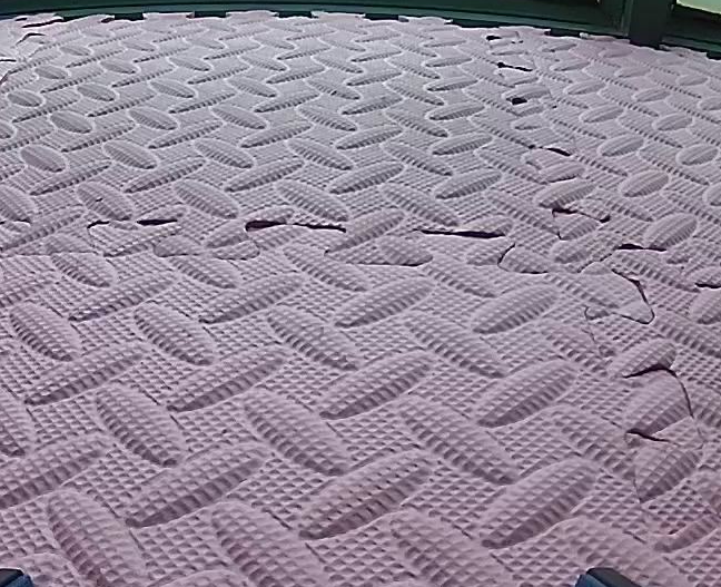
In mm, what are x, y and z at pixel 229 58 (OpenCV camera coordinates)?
(-68, -126, 424)

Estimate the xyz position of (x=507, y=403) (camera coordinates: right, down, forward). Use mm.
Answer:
(37, 27, 206)

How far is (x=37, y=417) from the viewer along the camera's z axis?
0.643ft

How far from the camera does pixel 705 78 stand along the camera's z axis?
0.457 metres

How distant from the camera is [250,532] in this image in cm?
16.8

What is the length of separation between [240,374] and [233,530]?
0.053 meters

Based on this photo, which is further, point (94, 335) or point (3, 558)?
point (94, 335)

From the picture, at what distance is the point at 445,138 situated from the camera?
1.128 feet

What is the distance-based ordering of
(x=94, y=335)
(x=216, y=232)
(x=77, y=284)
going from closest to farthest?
1. (x=94, y=335)
2. (x=77, y=284)
3. (x=216, y=232)

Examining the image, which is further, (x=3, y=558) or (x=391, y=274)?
(x=391, y=274)

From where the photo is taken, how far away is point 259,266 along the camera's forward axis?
26.0cm

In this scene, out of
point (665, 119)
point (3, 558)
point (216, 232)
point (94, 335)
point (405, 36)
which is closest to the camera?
point (3, 558)

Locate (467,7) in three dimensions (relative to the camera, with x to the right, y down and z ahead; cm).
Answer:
(7.5, -19.6, 54.1)

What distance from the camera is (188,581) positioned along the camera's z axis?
15.7cm

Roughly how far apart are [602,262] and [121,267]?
159 mm

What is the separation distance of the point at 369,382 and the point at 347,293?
44 millimetres

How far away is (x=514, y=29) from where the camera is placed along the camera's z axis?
1.674 feet

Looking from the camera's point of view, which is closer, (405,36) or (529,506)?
(529,506)

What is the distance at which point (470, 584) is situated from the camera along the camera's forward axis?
0.159m

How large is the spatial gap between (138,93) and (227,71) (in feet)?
0.158

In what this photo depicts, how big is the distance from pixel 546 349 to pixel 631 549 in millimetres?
72

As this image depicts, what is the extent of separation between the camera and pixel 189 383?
208mm

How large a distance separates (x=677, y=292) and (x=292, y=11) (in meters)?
0.355
